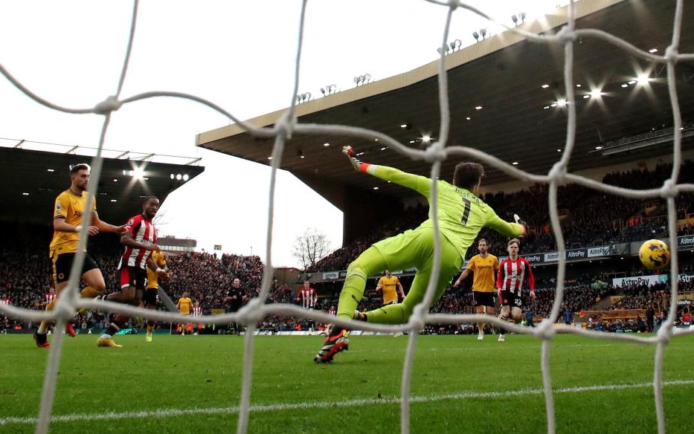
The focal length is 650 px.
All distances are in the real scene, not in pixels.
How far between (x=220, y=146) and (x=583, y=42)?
17.0 metres

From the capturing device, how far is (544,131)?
2694 centimetres

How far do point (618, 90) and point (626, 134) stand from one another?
621 cm

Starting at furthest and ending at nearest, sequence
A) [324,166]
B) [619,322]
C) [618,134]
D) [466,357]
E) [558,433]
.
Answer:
[324,166]
[618,134]
[619,322]
[466,357]
[558,433]

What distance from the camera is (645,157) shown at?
30844mm

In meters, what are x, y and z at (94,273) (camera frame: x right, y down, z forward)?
(-2.65, 0.60, 6.85)

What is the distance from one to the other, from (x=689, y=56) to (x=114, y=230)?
518 cm

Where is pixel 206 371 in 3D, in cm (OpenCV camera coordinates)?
(-109, 120, 507)

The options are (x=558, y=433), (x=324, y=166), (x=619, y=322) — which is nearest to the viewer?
(x=558, y=433)

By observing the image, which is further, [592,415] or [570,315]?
[570,315]

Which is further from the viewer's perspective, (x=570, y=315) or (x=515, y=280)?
(x=570, y=315)

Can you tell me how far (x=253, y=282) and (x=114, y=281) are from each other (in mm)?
7130

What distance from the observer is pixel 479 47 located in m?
19.6

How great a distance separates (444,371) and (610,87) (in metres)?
19.7

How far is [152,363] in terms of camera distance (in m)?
6.00

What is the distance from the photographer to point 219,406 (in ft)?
10.6

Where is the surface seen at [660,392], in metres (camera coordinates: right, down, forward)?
(1.15, 0.64, 2.39)

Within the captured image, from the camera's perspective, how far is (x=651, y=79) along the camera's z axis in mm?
20576

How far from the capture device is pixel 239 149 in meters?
30.1

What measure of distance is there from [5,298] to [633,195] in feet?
101

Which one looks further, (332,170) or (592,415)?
(332,170)

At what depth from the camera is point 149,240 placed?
8526 mm

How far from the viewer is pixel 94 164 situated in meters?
1.73
